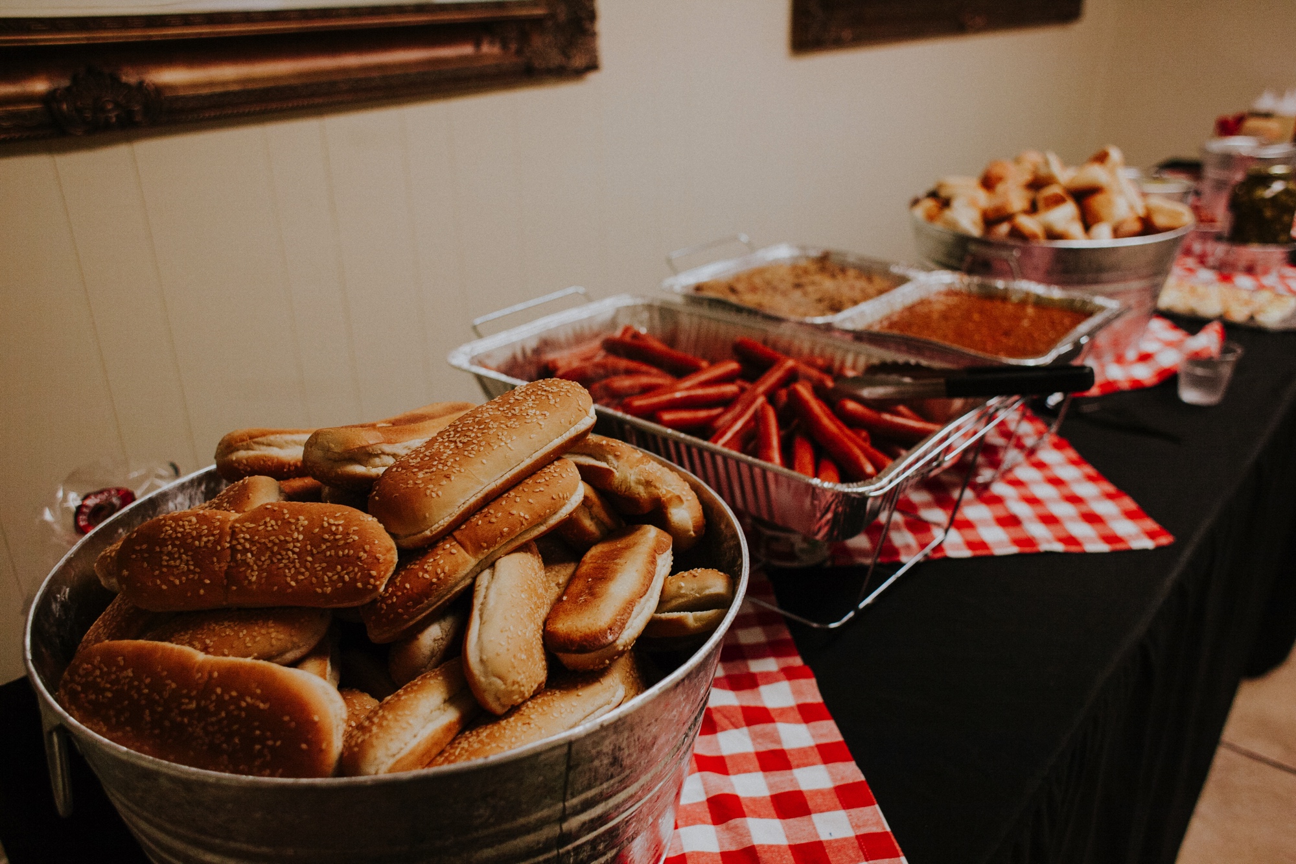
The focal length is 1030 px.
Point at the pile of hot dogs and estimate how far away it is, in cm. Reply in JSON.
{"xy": [744, 404], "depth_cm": 96.0}
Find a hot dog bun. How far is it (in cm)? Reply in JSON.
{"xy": [206, 710], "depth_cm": 51.0}
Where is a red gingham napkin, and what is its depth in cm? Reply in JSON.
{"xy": [1016, 510], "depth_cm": 107.9}
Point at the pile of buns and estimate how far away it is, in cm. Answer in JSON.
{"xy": [395, 592], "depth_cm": 57.0}
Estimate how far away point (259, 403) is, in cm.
143.1
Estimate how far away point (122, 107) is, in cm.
114.2
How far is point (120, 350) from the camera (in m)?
1.251
